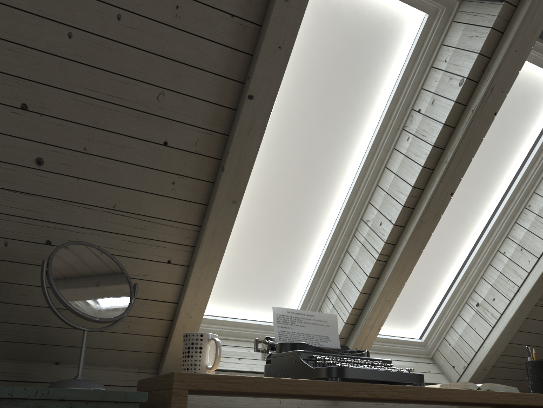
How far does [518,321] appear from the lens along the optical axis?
1717mm

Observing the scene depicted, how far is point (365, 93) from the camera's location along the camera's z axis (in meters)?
1.50

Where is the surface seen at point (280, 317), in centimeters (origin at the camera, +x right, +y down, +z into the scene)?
(3, 34, 141)

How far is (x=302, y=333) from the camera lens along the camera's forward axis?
4.67ft

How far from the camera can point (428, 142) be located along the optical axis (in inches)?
53.5

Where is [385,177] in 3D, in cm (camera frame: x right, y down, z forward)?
(36, -8, 151)

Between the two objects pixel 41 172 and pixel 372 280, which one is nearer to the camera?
pixel 41 172

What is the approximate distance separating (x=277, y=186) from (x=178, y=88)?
1.79 feet

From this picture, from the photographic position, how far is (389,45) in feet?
4.80

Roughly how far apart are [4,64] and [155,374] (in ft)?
2.94

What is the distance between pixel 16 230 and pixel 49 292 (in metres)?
0.18

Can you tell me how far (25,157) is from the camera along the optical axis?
1.05 meters

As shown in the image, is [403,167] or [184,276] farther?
[403,167]

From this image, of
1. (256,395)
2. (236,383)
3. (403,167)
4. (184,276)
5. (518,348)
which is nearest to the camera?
(236,383)

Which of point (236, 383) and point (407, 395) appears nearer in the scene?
point (236, 383)

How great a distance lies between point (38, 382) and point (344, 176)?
3.63 ft

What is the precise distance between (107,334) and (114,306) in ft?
1.16

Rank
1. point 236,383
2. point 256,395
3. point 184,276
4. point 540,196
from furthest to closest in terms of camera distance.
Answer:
point 540,196 → point 184,276 → point 256,395 → point 236,383

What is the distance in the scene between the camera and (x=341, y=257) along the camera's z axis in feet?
5.34

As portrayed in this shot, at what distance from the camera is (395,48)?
1.47 metres

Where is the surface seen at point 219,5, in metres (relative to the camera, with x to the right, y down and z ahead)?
(-0.11, -0.41, 1.05)

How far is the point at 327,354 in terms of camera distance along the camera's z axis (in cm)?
120

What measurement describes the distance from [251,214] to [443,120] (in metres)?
0.63
